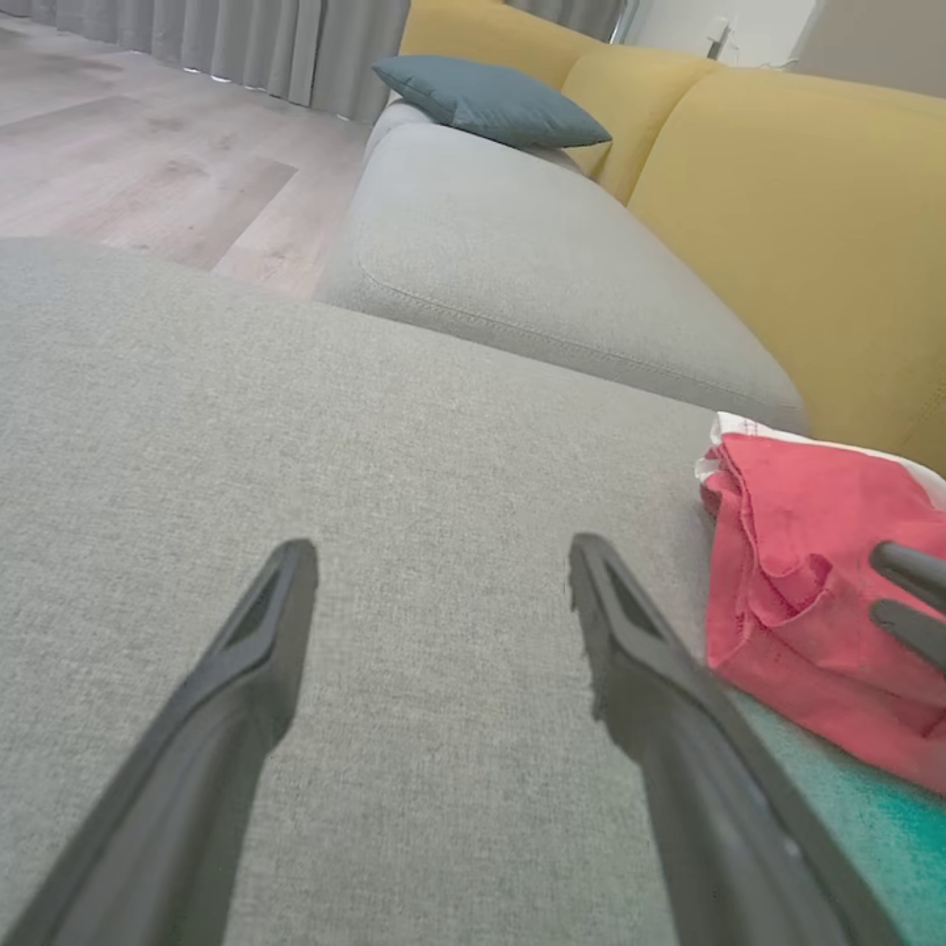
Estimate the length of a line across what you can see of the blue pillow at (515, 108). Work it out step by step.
Real span ~ 65.5 cm
Edges: (375, 63), (609, 139)
Span in the image = sqrt((609 - 375)**2 + (139 - 63)**2) = 246 px
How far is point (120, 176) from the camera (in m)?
1.605
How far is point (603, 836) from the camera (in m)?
0.189
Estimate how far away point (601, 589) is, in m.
0.090
